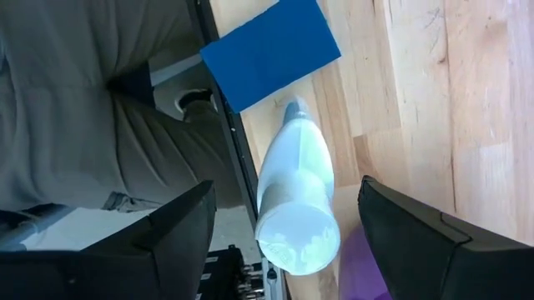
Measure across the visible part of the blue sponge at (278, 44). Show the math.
Actual size ≈ 10.3 cm
Edges: (216, 80), (325, 19)
Size in pixels = √((325 - 216)² + (80 - 19)²) = 125 px
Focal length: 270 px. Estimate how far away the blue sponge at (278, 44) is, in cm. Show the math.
Distance = focal length · actual size / size in pixels = 270 · 10.3 / 125 = 22.2 cm
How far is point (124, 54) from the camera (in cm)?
50.7
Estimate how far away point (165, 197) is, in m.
0.528
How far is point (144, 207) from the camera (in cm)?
57.1
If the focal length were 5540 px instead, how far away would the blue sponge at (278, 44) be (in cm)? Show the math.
Distance = focal length · actual size / size in pixels = 5540 · 10.3 / 125 = 456.5 cm
